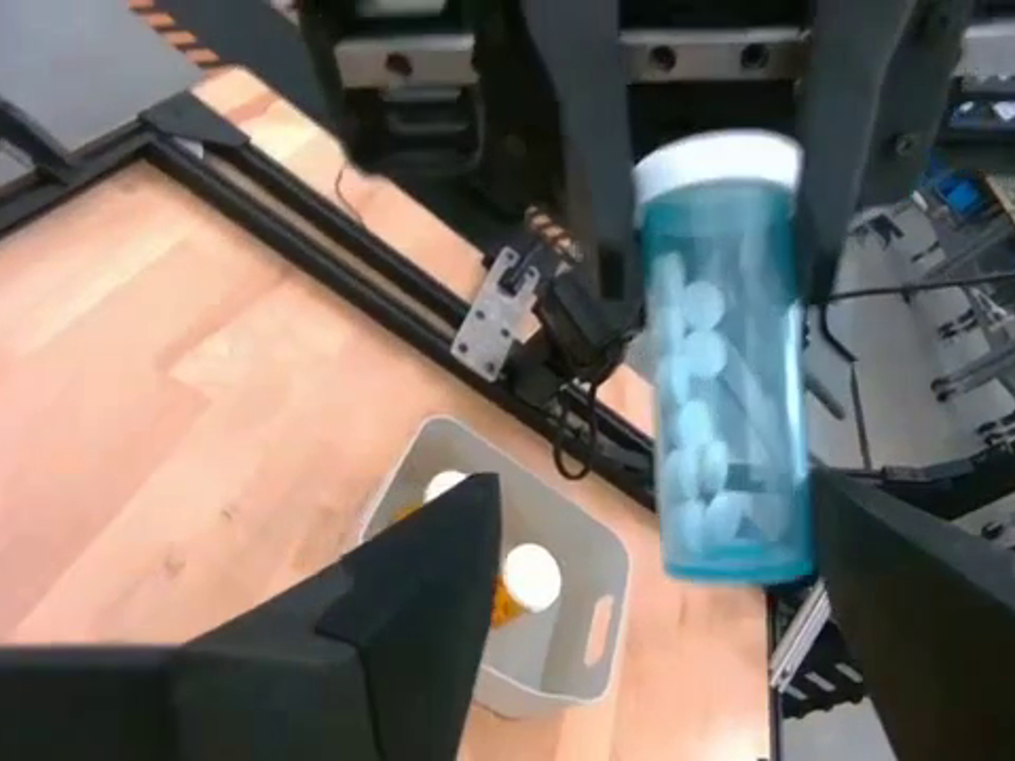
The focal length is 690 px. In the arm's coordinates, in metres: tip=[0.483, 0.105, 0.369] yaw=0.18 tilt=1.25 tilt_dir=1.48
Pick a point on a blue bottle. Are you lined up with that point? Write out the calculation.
Blue bottle: pixel (722, 362)
Spot straight below the gripper: (660, 505)
Gap right in the picture: about -0.006 m, after correcting for the viewing angle (in raw pixels, the point is right of the landing spot)
Gap up in the picture: about 0.009 m
Picture right, in the arm's axes = (cos(yaw), sin(yaw)) = (cos(0.18), sin(0.18)) = (0.984, 0.179)
Picture up, in the arm's axes = (-sin(yaw), cos(yaw)) = (-0.179, 0.984)
Move = gap right * picture right + gap up * picture up = -0.006 * (0.984, 0.179) + 0.009 * (-0.179, 0.984) = (-0.008, 0.008) m
Goal = tip + move = (0.483, 0.105) + (-0.008, 0.008) = (0.475, 0.113) m
Length of the move = sqrt((-0.008)^2 + 0.008^2) = 0.011 m
Lined up (within 0.02 m)? 0.011 < 0.02, so yes
